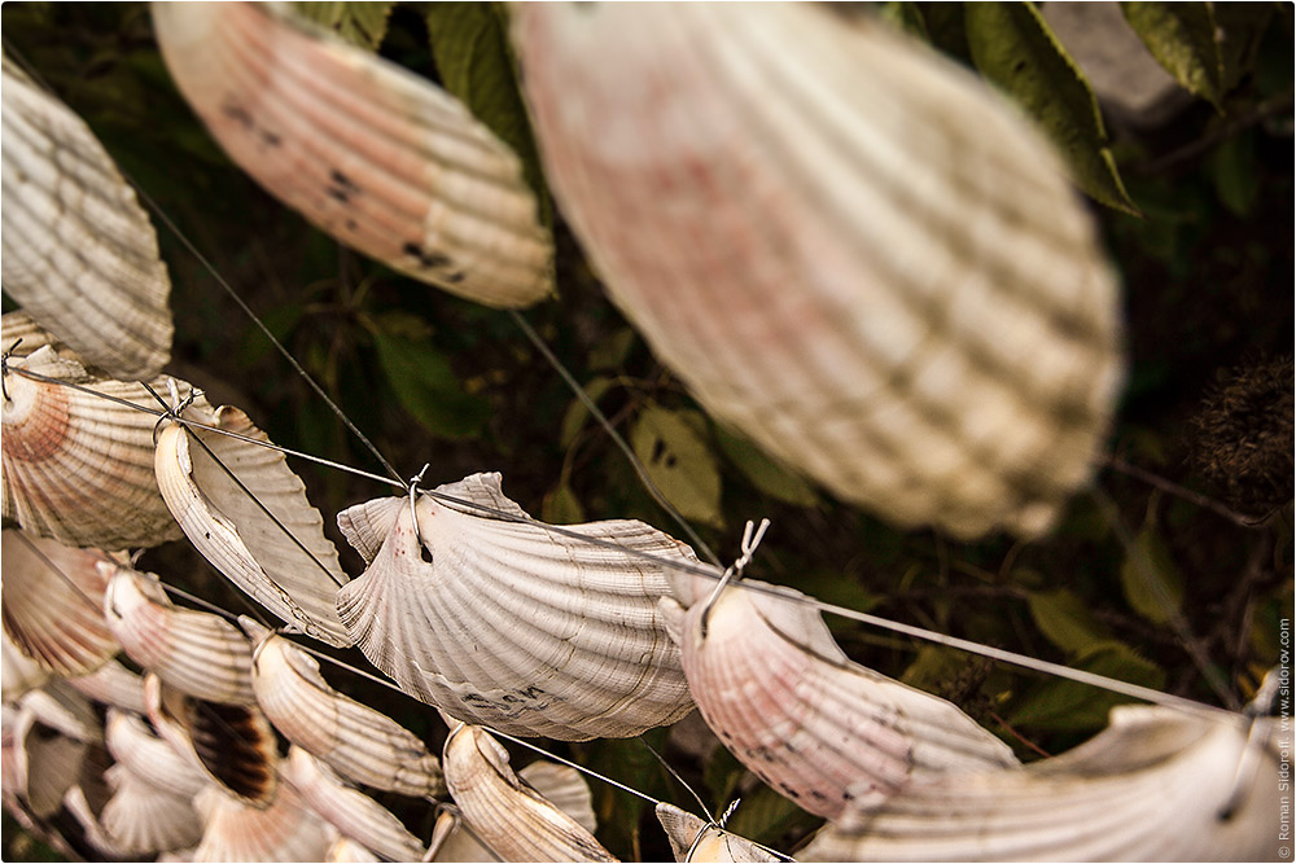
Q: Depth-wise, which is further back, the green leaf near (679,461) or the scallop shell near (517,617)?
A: the green leaf
